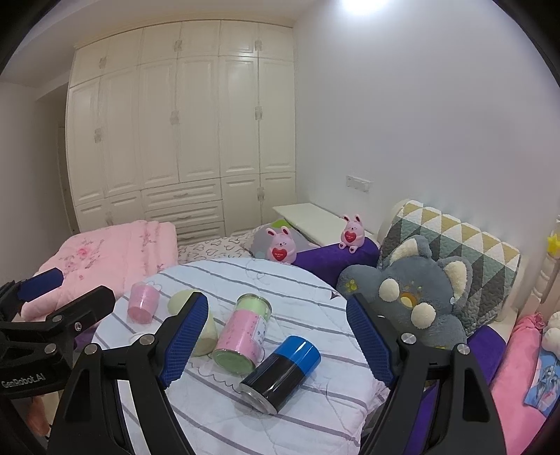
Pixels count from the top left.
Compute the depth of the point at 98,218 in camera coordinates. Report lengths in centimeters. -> ~159.1cm.
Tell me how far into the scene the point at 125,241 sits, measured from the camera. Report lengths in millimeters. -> ~1101mm.
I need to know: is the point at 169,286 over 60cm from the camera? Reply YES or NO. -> NO.
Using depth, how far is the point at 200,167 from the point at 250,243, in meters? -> ~0.923m.
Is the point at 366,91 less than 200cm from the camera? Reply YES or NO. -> YES.
